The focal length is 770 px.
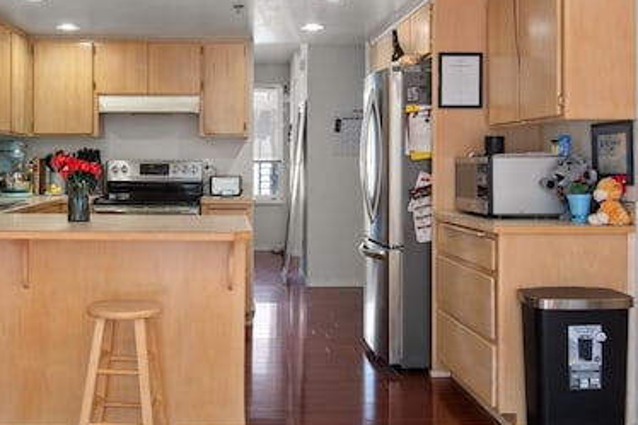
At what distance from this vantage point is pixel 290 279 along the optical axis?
302 inches

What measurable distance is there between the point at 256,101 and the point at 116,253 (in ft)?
21.1

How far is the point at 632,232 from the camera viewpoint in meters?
3.41

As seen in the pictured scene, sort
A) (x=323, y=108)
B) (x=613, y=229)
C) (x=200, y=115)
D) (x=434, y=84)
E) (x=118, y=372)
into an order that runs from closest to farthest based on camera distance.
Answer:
(x=118, y=372) → (x=613, y=229) → (x=434, y=84) → (x=200, y=115) → (x=323, y=108)

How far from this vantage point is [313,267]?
23.4ft

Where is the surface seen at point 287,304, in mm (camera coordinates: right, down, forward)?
(-266, 755, 6340)

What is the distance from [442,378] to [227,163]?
9.11 ft

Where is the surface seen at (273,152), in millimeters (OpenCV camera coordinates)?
(-568, -745, 9523)

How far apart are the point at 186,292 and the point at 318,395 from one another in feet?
3.44

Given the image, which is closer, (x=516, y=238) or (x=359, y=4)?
(x=516, y=238)

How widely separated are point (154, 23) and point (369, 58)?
183 centimetres

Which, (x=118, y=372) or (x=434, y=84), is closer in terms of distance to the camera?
(x=118, y=372)

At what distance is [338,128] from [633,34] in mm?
3943

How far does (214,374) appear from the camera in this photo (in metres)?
3.29

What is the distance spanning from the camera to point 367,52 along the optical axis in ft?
20.3

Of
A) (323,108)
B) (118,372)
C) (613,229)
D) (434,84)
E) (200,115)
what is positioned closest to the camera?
(118,372)

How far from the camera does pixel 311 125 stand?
23.5ft

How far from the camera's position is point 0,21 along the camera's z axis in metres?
4.93

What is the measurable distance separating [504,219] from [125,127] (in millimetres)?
3639

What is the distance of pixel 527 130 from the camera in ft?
14.2

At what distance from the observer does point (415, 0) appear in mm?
4534

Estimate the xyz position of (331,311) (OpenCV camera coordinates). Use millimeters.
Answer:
(91, 772, 6084)
